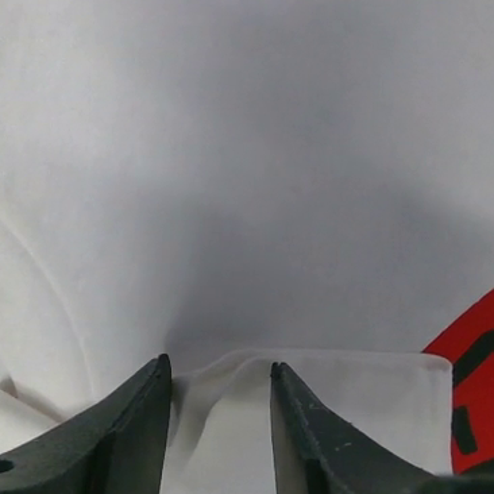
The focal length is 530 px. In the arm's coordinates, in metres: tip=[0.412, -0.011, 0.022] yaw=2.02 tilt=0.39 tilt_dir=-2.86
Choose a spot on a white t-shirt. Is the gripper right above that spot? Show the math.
White t-shirt: at (196, 172)
Spot straight below the gripper: (219, 354)
Error right in the picture ~ -0.005 m
Error up in the picture ~ 0.054 m
Picture right, in the arm's axes = (cos(yaw), sin(yaw)) = (cos(2.02), sin(2.02)) = (-0.434, 0.901)
Picture up, in the arm's axes = (-sin(yaw), cos(yaw)) = (-0.901, -0.434)
Move = error right * picture right + error up * picture up = -0.005 * (-0.434, 0.901) + 0.054 * (-0.901, -0.434) = (-0.046, -0.028) m
Goal = tip + move = (0.412, -0.011) + (-0.046, -0.028) = (0.366, -0.039) m
Distance to move = sqrt((-0.046)**2 + (-0.028)**2) = 0.054 m
Lined up (within 0.02 m)? 0.054 >= 0.02, so no
